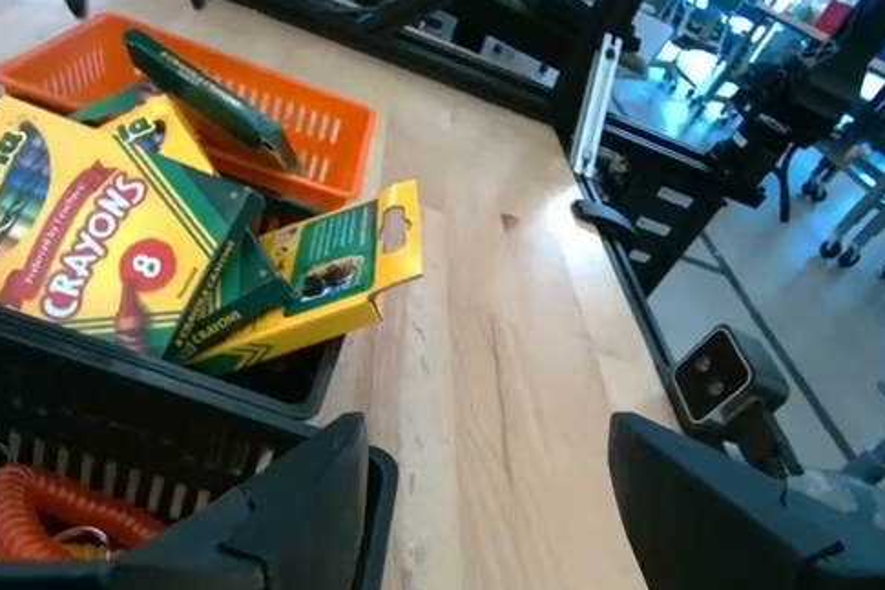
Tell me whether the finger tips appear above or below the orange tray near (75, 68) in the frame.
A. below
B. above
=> A.
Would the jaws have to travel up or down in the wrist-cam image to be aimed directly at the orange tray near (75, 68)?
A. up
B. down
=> A.
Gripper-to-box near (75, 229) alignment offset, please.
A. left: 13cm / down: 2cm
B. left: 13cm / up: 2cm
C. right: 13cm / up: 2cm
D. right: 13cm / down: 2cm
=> B.
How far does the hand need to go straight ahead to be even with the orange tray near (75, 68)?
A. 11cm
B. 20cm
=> B.
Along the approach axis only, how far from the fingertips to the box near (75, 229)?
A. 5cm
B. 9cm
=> B.
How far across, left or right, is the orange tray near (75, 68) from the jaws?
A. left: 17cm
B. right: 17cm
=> A.
